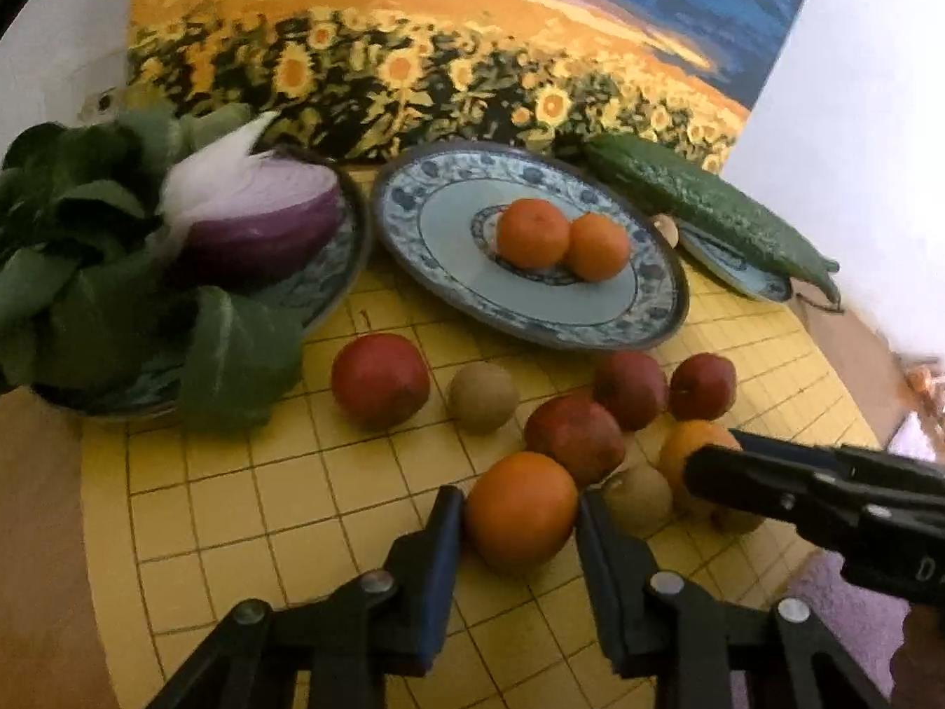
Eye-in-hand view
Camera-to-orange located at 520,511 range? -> approx. 4.2 in
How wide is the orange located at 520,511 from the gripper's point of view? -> approx. 1.3 in
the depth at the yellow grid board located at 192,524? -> approx. 3.8 in
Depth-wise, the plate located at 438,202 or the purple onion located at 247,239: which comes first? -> the purple onion
